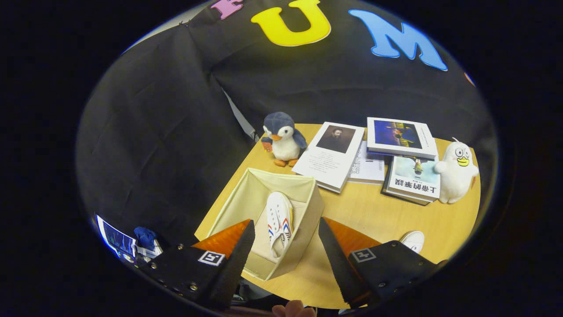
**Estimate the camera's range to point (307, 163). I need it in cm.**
44.7

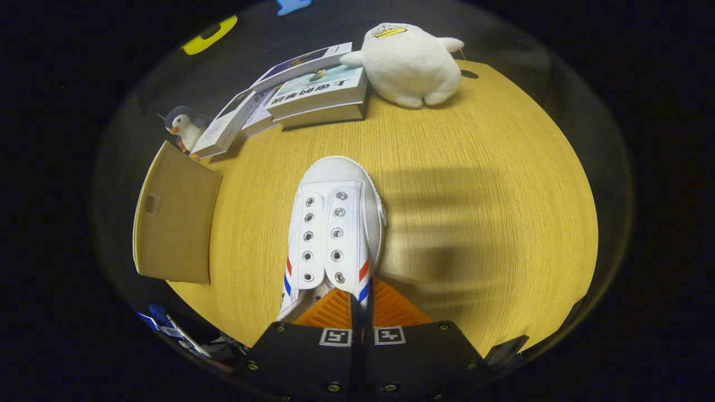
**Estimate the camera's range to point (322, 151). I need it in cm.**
25.8

